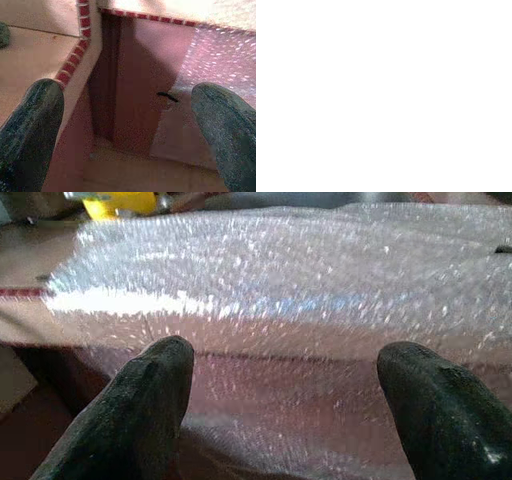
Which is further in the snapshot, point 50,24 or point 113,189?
point 113,189

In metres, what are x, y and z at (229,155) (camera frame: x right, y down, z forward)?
(0.036, 0.021, 0.078)

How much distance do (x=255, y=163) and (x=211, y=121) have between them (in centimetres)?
2.5

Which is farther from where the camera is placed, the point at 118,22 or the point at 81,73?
the point at 118,22

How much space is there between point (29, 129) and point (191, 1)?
30.1cm

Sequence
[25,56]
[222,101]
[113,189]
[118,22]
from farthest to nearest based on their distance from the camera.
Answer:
1. [113,189]
2. [118,22]
3. [25,56]
4. [222,101]

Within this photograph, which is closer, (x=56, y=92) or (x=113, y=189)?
(x=56, y=92)

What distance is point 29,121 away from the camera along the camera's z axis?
6.7cm

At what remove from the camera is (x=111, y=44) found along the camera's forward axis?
1.462 ft

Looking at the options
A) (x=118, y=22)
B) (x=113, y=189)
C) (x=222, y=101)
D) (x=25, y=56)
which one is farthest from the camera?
(x=113, y=189)

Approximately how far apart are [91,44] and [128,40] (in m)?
0.107

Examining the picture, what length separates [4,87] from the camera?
0.831 ft

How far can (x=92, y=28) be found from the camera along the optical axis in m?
0.338

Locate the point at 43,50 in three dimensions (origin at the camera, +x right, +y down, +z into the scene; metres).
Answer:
(-0.127, -0.069, 0.306)

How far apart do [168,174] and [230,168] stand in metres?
0.837

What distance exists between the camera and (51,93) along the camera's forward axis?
8.5 cm

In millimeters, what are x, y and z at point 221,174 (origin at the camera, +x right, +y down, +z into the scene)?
(36, 30, 84)

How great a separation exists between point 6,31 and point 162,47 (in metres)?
0.275

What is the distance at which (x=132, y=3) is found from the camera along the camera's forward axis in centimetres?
32.6

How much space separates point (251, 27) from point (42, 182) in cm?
32.3

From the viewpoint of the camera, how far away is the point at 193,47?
379mm

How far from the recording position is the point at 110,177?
2.730 ft

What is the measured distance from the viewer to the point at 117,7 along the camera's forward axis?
0.336 m
